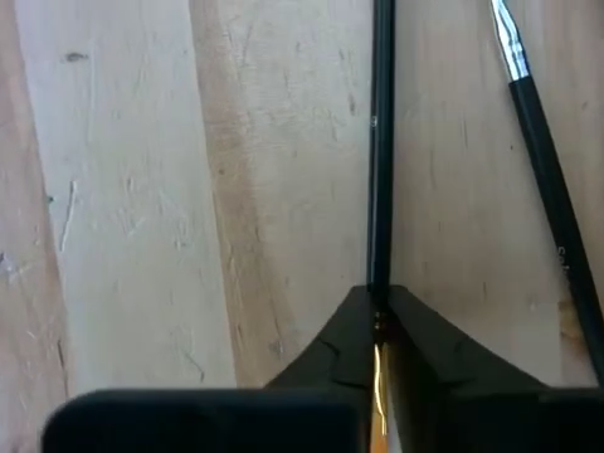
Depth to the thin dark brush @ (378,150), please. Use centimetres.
9.5
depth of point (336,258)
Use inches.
3.9
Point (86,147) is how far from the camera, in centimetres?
10.2
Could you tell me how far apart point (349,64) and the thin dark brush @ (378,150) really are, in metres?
0.021
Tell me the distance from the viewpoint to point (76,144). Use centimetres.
10.2
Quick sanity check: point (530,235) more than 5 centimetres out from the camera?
Yep.
